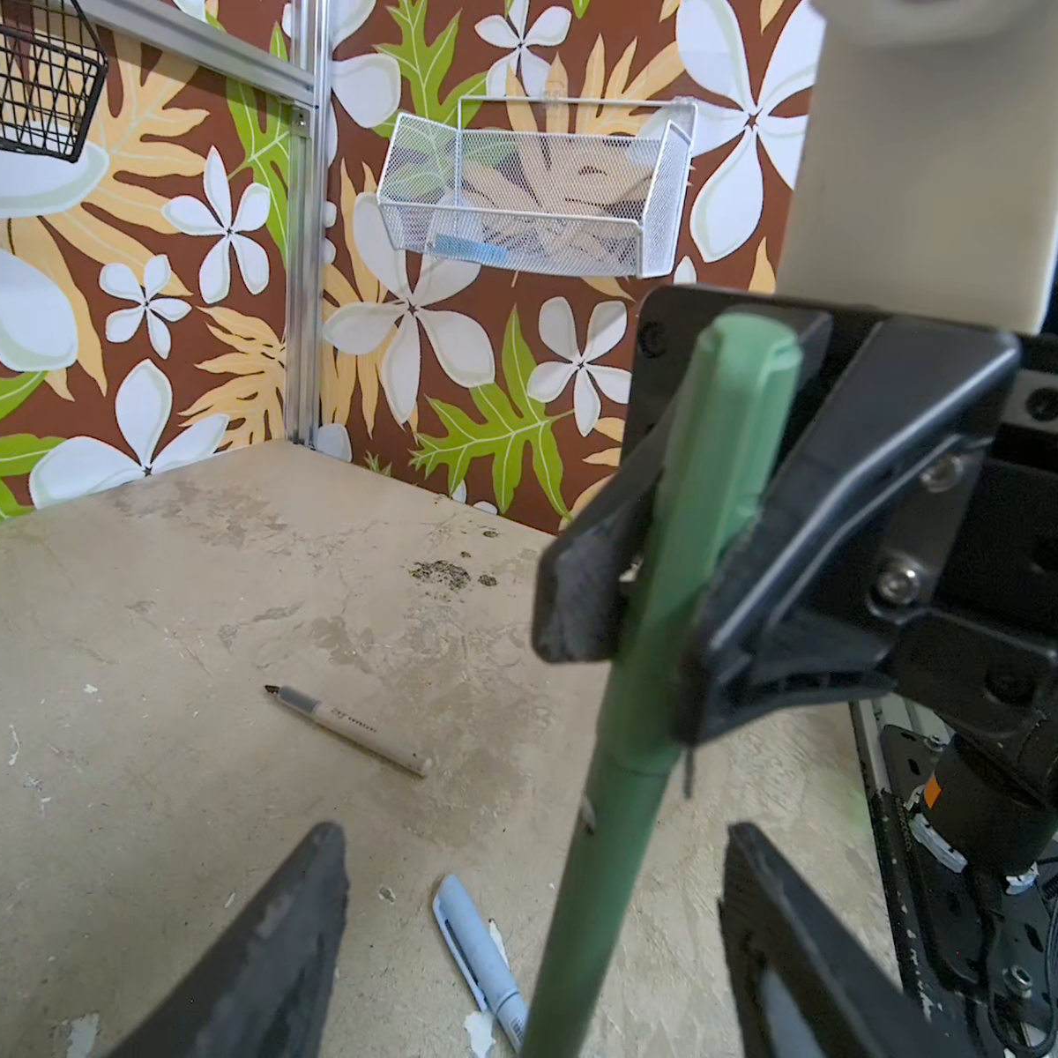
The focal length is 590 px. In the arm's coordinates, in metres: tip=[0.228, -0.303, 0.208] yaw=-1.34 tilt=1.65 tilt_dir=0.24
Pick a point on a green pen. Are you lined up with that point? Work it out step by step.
Green pen: at (608, 879)
Spot straight below the gripper: (529, 866)
Offset right in the image ~ 0.011 m
Offset up in the image ~ -0.004 m
Image right, in the arm's axes = (cos(yaw), sin(yaw)) = (cos(-1.34), sin(-1.34)) = (0.229, -0.973)
Image up, in the arm's axes = (-sin(yaw), cos(yaw)) = (0.973, 0.229)
Move = offset right * image right + offset up * image up = 0.011 * (0.229, -0.973) + (-0.004) * (0.973, 0.229) = (-0.001, -0.012) m
Target = tip + move = (0.228, -0.303) + (-0.001, -0.012) = (0.227, -0.315) m
Distance to move = sqrt((-0.001)**2 + (-0.012)**2) = 0.012 m
Lined up (within 0.02 m)? 0.012 < 0.02, so yes
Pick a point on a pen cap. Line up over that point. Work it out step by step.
Pen cap: at (717, 458)
Spot straight below the gripper: (529, 866)
Offset right in the image ~ 0.011 m
Offset up in the image ~ -0.003 m
Image right, in the arm's axes = (cos(yaw), sin(yaw)) = (cos(-1.34), sin(-1.34)) = (0.229, -0.973)
Image up, in the arm's axes = (-sin(yaw), cos(yaw)) = (0.973, 0.229)
Move = offset right * image right + offset up * image up = 0.011 * (0.229, -0.973) + (-0.003) * (0.973, 0.229) = (0.000, -0.011) m
Target = tip + move = (0.228, -0.303) + (0.000, -0.011) = (0.228, -0.314) m
Distance to move = sqrt(0.000**2 + (-0.011)**2) = 0.011 m
Lined up before the move (within 0.02 m)? 0.011 < 0.02, so yes
